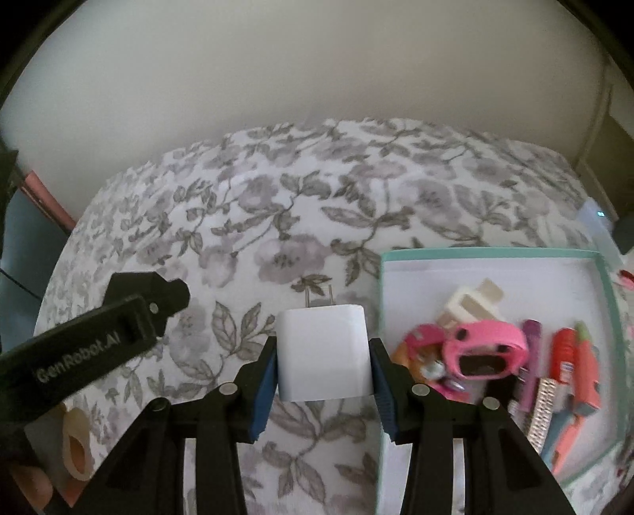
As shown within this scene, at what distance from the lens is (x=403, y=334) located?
18.4 cm

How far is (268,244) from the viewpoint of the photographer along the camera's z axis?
0.251m

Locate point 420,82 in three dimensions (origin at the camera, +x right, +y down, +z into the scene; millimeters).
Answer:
(168, -334, 288)

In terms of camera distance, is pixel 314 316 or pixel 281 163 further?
pixel 281 163

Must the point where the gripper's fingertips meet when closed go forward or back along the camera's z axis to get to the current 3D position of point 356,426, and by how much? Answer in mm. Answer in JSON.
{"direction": "forward", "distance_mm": 31}

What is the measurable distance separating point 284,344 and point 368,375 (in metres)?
0.039

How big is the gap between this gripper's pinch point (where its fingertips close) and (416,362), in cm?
6.5

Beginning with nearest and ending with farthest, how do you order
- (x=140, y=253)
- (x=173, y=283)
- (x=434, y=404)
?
(x=434, y=404) < (x=173, y=283) < (x=140, y=253)

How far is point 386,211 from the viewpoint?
0.243m

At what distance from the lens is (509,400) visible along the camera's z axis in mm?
115

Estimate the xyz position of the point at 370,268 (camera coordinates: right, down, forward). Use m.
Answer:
(0.045, -0.010, 0.219)

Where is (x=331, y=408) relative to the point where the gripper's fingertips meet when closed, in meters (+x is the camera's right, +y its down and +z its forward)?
(0.006, 0.063, 0.041)

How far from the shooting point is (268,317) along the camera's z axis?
0.703 ft

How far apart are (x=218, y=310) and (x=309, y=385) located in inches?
6.42

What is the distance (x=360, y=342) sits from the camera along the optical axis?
0.103 metres

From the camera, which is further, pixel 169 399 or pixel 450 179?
pixel 450 179

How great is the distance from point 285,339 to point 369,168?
0.253 meters

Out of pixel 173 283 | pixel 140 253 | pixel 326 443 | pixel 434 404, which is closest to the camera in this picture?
pixel 434 404

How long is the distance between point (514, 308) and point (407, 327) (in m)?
0.108

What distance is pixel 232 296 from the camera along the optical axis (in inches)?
9.08

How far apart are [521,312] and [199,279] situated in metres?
0.331

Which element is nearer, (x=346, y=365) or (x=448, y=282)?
(x=346, y=365)

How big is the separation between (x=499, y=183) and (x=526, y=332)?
202 mm

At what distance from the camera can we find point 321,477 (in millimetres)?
143

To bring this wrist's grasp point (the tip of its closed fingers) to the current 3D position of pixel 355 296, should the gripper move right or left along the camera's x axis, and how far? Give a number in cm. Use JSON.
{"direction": "right", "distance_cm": 2.8}

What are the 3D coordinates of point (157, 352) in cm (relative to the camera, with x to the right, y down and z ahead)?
(-18.1, 8.0, 21.6)

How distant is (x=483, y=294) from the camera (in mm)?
161
